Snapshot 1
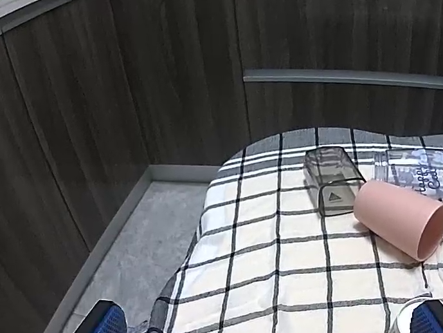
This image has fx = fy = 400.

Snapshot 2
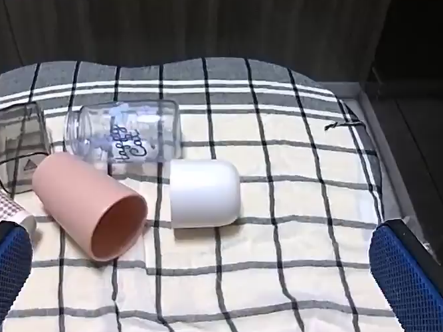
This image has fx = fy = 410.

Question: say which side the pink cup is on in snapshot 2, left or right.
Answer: left

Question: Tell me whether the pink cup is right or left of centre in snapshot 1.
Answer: right

